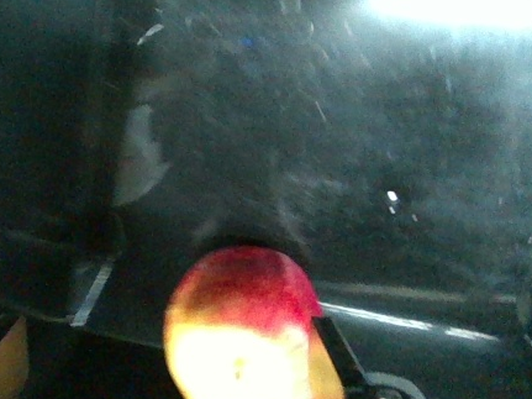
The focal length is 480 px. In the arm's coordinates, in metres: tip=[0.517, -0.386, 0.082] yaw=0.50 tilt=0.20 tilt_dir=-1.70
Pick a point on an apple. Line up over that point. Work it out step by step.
Apple: pixel (241, 310)
Going straight down, the gripper lands at: (183, 288)
Offset right in the picture ≈ 0.024 m
Offset up in the picture ≈ 0.000 m
Picture right, in the arm's axes = (cos(yaw), sin(yaw)) = (cos(0.50), sin(0.50)) = (0.878, 0.479)
Picture up, in the arm's axes = (-sin(yaw), cos(yaw)) = (-0.479, 0.878)
Move = offset right × picture right + offset up × picture up = 0.024 × (0.878, 0.479) + 0.000 × (-0.479, 0.878) = (0.021, 0.011) m
Goal = tip + move = (0.517, -0.386) + (0.021, 0.011) = (0.538, -0.375) m
Length of the move = √(0.021² + 0.011²) = 0.024 m
Lined up before the move (within 0.02 m)? 0.024 ≥ 0.02, so no
